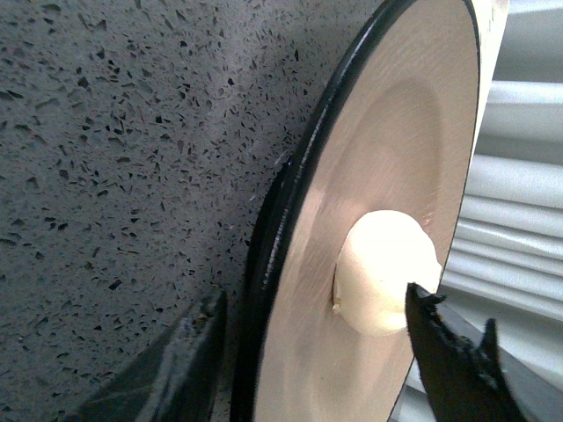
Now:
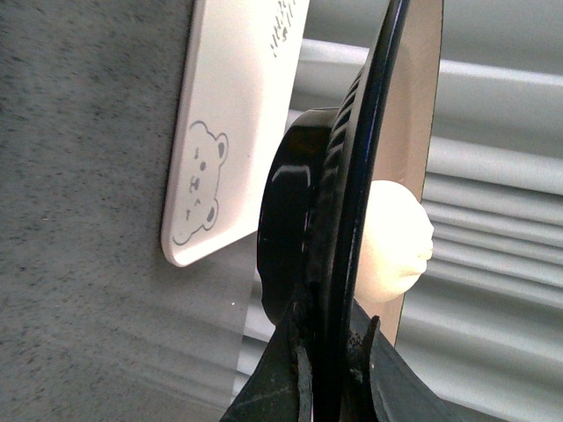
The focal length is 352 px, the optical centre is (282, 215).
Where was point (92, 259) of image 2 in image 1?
hidden
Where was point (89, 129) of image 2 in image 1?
hidden
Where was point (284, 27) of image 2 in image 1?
hidden
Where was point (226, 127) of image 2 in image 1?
hidden
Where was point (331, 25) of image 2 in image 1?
[523, 63]
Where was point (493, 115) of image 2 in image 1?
out of view
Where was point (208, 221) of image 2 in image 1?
hidden
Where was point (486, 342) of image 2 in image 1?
out of view
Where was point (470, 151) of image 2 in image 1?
out of view
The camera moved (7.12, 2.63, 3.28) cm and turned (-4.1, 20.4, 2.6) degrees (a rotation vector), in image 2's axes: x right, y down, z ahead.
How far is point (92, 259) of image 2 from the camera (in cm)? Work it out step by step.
Same point in image 1: hidden, so can't triangulate
Estimated depth: about 21.7 cm
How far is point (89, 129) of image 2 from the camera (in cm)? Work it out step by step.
Same point in image 1: hidden, so can't triangulate
Estimated depth: about 19.3 cm
